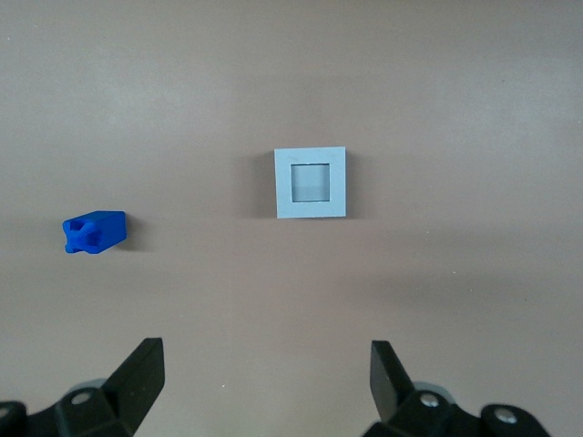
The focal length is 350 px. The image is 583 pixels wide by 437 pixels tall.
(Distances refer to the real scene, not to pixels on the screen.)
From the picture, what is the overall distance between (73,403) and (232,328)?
0.503 m

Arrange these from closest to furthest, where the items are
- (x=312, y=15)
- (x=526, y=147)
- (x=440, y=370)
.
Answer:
(x=312, y=15), (x=526, y=147), (x=440, y=370)

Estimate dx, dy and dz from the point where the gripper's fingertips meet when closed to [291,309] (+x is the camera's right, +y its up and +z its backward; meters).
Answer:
(0.004, -0.095, -0.419)

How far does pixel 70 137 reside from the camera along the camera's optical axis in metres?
0.523

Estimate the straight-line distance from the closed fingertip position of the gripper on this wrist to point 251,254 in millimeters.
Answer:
406

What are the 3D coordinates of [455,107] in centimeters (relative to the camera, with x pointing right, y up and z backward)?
(23.6, 16.4, -51.3)

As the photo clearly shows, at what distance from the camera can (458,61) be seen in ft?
1.646

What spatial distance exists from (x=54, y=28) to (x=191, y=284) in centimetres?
42.3

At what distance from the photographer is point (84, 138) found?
524mm

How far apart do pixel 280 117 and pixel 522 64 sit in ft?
1.177

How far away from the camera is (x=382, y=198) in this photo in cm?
53.9

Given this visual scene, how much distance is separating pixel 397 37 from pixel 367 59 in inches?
2.02

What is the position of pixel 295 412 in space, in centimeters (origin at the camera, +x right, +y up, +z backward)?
(0.0, -34.0, -61.1)

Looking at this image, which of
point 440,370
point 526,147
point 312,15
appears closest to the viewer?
point 312,15

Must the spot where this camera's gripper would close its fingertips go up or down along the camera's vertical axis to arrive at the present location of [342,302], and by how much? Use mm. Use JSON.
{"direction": "down", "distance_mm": 83}

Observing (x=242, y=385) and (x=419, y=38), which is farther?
(x=242, y=385)

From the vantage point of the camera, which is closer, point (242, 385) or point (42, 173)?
point (42, 173)

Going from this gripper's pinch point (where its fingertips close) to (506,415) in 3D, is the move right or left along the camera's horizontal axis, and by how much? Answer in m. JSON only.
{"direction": "right", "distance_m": 0.063}

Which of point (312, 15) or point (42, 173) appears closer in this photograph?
point (312, 15)

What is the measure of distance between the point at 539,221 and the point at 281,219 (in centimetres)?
40.5

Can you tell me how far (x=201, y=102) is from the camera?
513 millimetres

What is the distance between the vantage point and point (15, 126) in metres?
0.521

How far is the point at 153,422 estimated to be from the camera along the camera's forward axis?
24.24 inches

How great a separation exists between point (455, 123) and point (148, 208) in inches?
19.01

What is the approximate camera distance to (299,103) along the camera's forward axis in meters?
0.513

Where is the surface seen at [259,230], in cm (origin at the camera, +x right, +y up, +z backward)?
(-5.7, -1.8, -54.9)

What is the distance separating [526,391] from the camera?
0.600 metres
